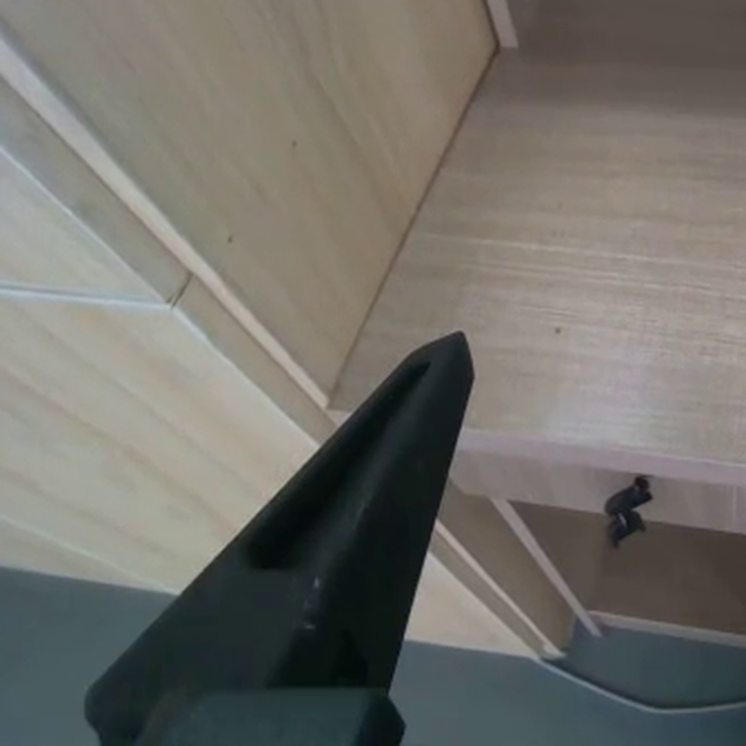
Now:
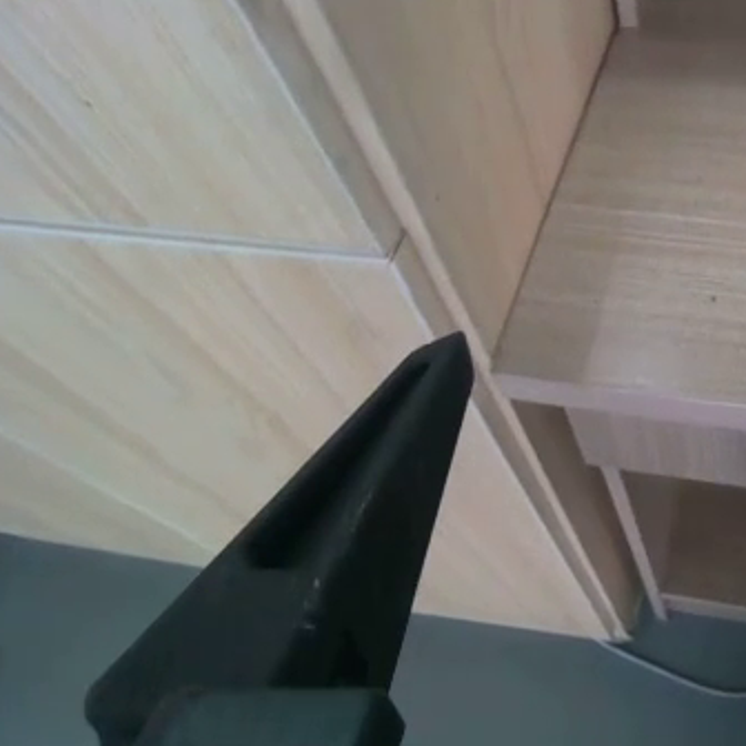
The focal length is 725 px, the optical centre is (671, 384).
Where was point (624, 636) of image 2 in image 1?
[556, 652]
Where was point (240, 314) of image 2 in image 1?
[52, 354]
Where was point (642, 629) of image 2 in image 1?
[577, 645]
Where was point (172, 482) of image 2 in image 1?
[60, 510]
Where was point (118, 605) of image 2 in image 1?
[54, 624]
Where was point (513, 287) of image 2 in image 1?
[358, 320]
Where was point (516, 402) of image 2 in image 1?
hidden
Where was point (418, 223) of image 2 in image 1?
[204, 266]
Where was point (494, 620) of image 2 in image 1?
[422, 639]
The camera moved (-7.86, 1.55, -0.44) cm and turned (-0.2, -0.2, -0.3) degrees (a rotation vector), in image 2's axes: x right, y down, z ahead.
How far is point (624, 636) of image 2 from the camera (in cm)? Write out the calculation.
Same point in image 1: (556, 652)
Lens distortion: small
Without the rotation = (556, 652) rotated by (0.2, 0.2, 0.3) degrees = (557, 648)
Disparity in x = 557 - 624 = -67 px
Pixels from centre = 557 - 671 = -114 px
Depth = (focal length × move right - pixels from centre × move ahead) / disparity = (725 × (-7.86) - (-114) × (-0.44)) / (-67) = (-5698.5 - 50.16) / (-67) = -5748.66 / (-67) = 85.8 cm
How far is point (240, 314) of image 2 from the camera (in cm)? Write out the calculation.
Same point in image 1: (52, 354)
Lens distortion: small
Without the rotation = (52, 354) rotated by (0.2, 0.2, 0.3) degrees = (56, 348)
Disparity in x = 56 - 240 = -184 px
Pixels from centre = 56 - 671 = -615 px
Depth = (focal length × move right - pixels from centre × move ahead) / disparity = (725 × (-7.86) - (-615) × (-0.44)) / (-184) = (-5698.5 - 270.6) / (-184) = -5969.1 / (-184) = 32.4 cm
